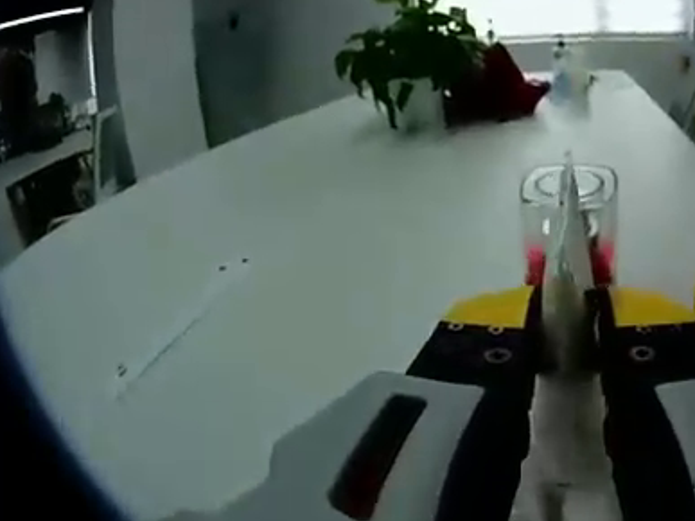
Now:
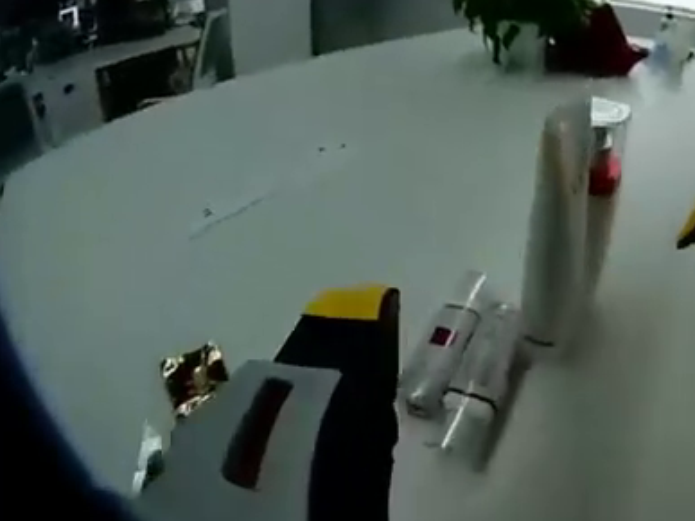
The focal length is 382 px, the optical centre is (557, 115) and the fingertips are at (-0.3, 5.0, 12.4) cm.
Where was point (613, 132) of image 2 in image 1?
[597, 213]
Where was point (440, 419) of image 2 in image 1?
out of view
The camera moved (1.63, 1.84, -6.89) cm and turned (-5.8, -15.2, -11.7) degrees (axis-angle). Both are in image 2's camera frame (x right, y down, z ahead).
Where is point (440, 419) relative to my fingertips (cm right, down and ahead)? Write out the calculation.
Match in image 1: out of view, so can't triangulate
Estimated depth ≈ 15.4 cm
Right of the camera ≈ -6.5 cm
Down from the camera ≈ 16.9 cm
From the fingertips = (right, down, depth) − fingertips = (-6.5, 16.9, 15.4) − (-0.3, 5.0, 12.4) = (-6.2, 11.9, 3.0) cm
Is that point where the fingertips would close? no
